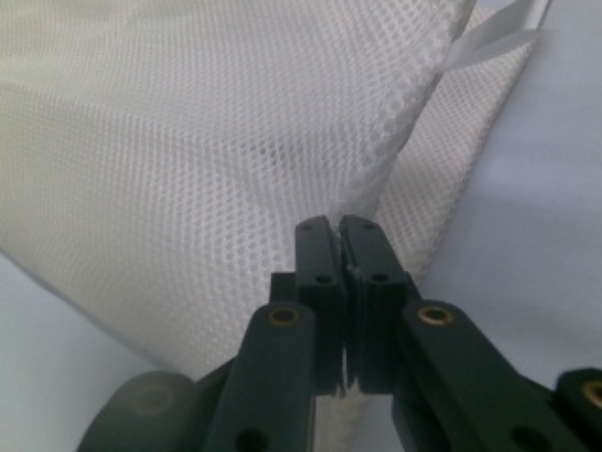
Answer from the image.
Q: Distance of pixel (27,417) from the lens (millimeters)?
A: 178 millimeters
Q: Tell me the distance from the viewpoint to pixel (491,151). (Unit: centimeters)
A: 20.0 centimeters
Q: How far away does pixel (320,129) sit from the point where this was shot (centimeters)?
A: 17.5 centimeters
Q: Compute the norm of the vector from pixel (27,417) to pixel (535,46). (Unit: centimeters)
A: 32.6 centimeters
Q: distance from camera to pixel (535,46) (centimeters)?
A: 23.9 centimeters
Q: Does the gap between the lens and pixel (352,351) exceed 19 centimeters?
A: Nope
